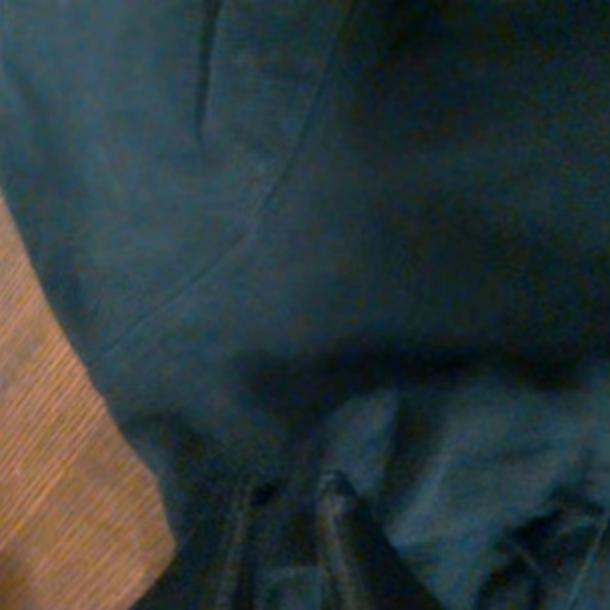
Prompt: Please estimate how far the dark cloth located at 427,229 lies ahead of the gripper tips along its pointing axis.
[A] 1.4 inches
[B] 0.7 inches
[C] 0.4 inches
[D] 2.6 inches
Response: D

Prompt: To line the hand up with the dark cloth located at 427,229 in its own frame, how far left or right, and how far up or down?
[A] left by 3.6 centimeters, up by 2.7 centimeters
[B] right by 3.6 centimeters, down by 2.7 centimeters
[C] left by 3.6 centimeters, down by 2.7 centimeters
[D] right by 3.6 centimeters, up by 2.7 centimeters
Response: D

